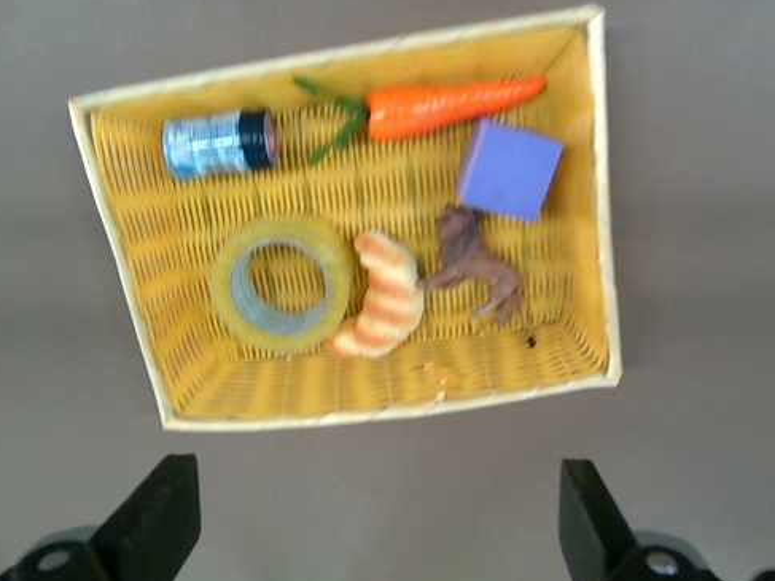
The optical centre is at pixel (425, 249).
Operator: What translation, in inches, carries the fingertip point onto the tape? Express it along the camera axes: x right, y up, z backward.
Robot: (-5.1, 0.0, -13.6)
